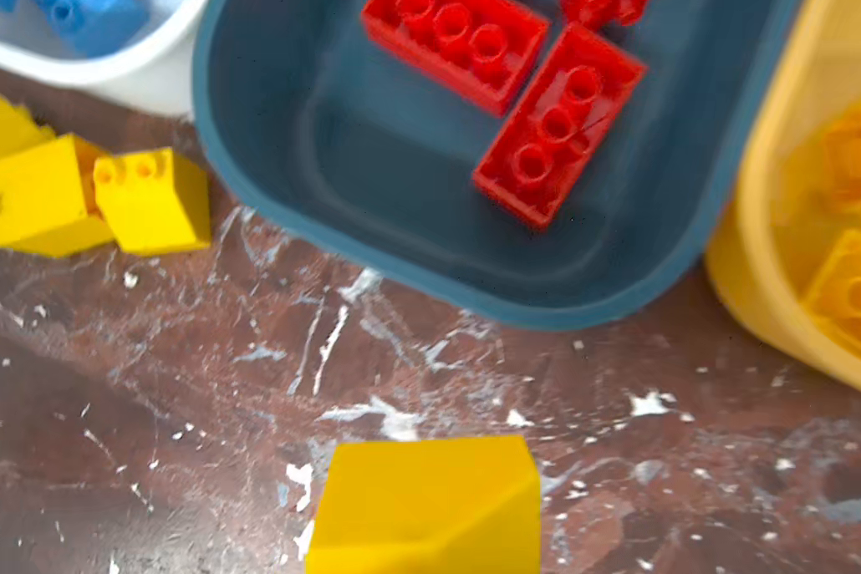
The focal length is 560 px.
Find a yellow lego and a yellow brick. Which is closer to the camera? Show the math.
Yellow lego: pixel (423, 563), depth ≈ 7.0 cm
Yellow brick: pixel (150, 184), depth ≈ 21.5 cm
Depths: 7.0 < 21.5
Answer: yellow lego
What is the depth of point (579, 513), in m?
0.215
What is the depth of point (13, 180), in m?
0.217
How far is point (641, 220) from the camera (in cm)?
21.1
